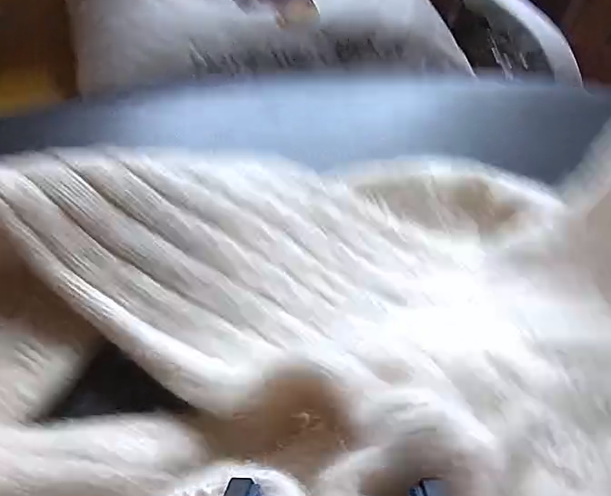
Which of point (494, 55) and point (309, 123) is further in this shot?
point (494, 55)

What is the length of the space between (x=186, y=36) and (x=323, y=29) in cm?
17.2

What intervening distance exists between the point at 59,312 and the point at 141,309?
3.9 cm

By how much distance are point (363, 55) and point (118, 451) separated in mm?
630

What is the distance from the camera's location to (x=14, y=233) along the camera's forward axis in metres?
0.21

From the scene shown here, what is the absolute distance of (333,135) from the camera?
0.36 m

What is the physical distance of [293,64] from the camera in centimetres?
66.6

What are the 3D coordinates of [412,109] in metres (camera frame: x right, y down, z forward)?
(0.077, -0.105, 0.405)

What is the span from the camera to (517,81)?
48.4 centimetres

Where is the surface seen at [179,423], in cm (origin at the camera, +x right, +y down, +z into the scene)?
(-4.6, 6.1, 18.9)

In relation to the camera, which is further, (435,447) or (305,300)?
(305,300)

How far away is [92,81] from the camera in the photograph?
603 mm

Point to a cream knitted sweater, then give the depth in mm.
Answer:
(205,292), 219 mm

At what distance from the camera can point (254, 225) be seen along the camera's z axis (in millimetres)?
238

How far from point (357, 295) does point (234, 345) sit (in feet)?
0.18

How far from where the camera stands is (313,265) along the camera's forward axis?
0.23m

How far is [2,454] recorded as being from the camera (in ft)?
0.54

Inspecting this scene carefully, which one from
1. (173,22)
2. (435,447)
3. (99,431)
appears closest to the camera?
(435,447)
